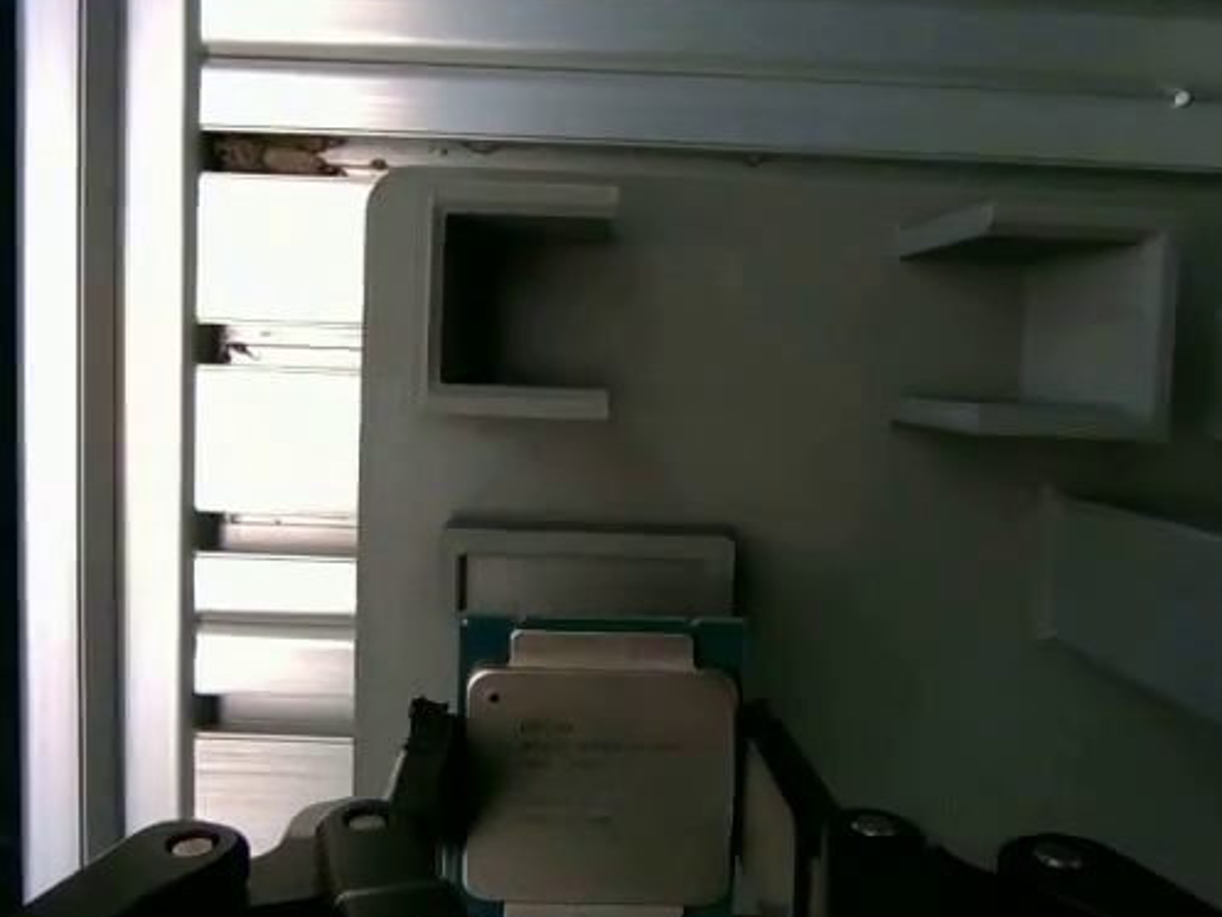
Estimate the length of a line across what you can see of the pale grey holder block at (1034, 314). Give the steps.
Real span ≈ 3.8 cm
Edge pixels: (1029, 437), (1039, 206)
Span in pixels = √((1039 − 1029)² + (437 − 206)²) = 231 px
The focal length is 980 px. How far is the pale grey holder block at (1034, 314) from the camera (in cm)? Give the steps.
Depth = focal length × real span / span in pixels = 980 × 3.8 / 231 = 16.1 cm
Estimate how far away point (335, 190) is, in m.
0.202
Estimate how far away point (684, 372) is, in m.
0.199
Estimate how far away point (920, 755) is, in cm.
20.6
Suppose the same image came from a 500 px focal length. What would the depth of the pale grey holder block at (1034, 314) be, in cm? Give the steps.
Depth = focal length × real span / span in pixels = 500 × 3.8 / 231 = 8.2 cm
